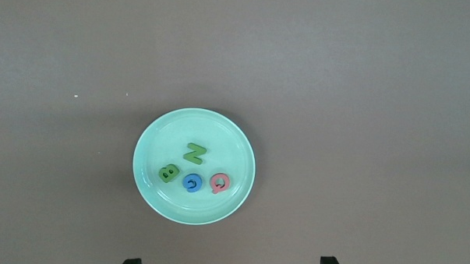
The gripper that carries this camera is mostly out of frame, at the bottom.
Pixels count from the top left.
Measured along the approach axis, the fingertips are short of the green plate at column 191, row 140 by 35 cm.
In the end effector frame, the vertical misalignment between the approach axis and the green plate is 4 cm up.
